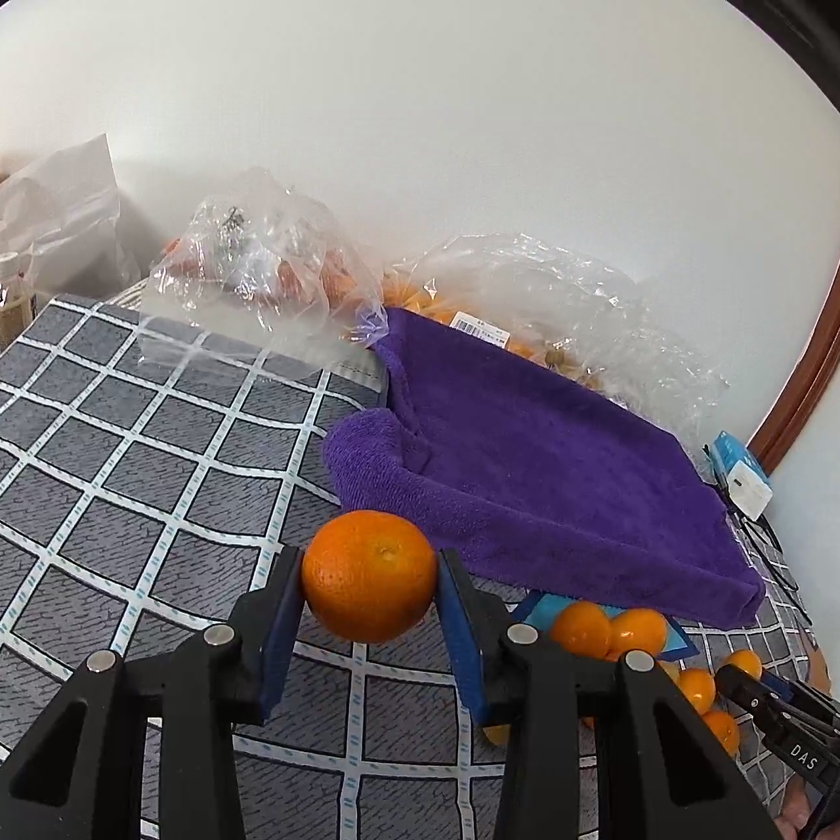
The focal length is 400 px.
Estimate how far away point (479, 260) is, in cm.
37.6
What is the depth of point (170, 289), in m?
0.238
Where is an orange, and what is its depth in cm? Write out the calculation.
Position in the image: (369, 567)
Endpoints: (301, 576), (436, 576)
Size in the image = 436 − 301 = 135 px
True size ≈ 3.7 cm
Distance from the camera = focal length × true size ÷ size in the image = 400 × 3.7 ÷ 135 = 11.0 cm
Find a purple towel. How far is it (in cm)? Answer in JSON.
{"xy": [552, 490], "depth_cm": 24.9}
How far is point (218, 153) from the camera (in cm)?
36.6
